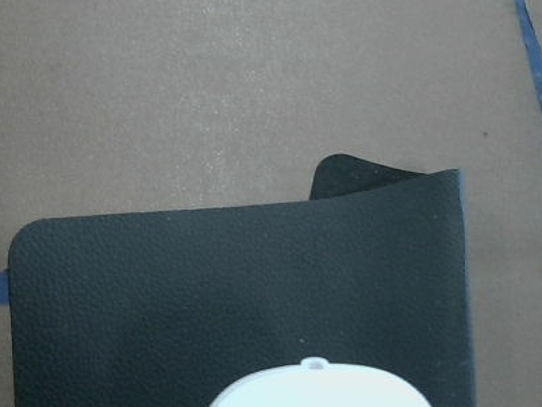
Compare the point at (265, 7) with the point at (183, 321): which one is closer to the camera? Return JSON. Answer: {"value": "point at (183, 321)"}
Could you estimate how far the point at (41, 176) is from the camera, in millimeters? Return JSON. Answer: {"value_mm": 200}
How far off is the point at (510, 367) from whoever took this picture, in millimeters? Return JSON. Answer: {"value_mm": 214}
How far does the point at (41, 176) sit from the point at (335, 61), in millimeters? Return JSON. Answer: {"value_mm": 115}
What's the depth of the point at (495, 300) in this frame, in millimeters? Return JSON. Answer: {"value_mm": 222}
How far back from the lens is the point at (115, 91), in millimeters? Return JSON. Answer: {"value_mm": 216}
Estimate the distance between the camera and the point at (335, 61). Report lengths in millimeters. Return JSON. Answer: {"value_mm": 242}
